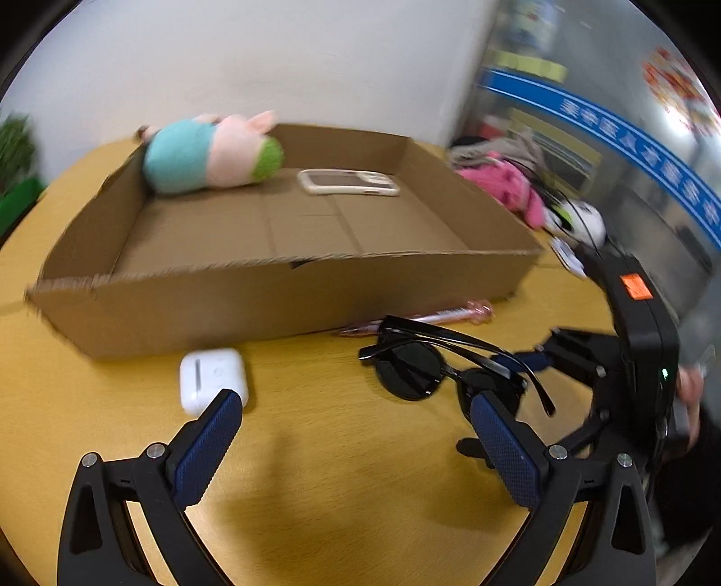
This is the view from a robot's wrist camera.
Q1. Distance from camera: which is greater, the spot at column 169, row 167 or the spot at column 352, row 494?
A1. The spot at column 169, row 167.

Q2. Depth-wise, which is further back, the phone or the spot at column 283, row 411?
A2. The phone.

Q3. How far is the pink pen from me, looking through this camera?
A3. 24.5 centimetres.

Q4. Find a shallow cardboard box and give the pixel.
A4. column 270, row 302

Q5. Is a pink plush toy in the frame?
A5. Yes.

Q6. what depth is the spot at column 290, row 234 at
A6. 28.1 centimetres.

